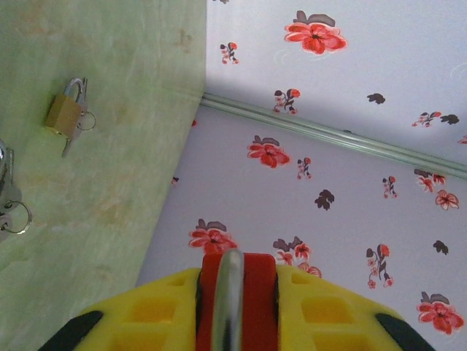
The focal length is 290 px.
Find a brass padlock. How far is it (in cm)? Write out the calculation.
Position in the image: (66, 111)
Endpoints: (54, 100), (81, 111)
Size in the image = sqrt((81 - 54)^2 + (111 - 100)^2) = 29 px
Real size: about 2.1 cm
Distance = focal length * real size / size in the image = 290 * 2.1 / 29 = 21.0 cm
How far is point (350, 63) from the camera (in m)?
0.584
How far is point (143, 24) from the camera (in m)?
0.299
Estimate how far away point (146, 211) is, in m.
0.522
